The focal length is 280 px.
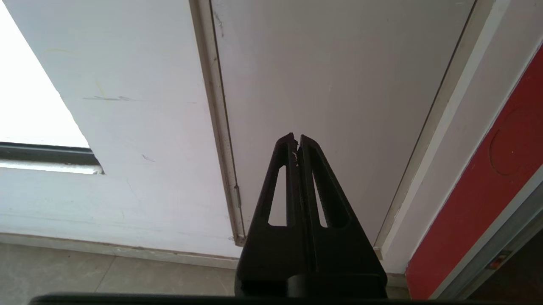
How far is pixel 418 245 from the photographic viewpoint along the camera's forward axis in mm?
936

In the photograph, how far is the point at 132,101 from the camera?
27.73 inches

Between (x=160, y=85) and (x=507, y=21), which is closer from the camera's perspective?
(x=507, y=21)

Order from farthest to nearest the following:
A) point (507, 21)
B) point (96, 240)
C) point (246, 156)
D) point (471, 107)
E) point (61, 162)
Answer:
1. point (96, 240)
2. point (61, 162)
3. point (246, 156)
4. point (471, 107)
5. point (507, 21)

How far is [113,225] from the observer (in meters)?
1.121

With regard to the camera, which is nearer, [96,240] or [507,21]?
[507,21]

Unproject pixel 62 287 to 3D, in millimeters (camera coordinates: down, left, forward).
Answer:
(564, 884, 1153)

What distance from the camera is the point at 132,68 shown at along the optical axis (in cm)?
64.3

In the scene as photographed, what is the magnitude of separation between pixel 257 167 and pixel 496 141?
592 millimetres

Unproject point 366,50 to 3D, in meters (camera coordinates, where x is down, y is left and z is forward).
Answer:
(-0.221, -0.198, 0.580)

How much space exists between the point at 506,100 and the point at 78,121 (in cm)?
105.9

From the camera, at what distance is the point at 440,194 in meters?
0.773

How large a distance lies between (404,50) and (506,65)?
189 millimetres

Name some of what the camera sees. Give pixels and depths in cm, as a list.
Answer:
- grey tiled floor (85,271): 121.6 cm

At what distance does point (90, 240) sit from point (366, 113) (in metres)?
1.295

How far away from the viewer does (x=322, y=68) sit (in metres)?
0.617

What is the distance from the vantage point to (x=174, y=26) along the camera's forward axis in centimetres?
56.9

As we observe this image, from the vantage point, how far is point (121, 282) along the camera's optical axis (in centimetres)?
117.7
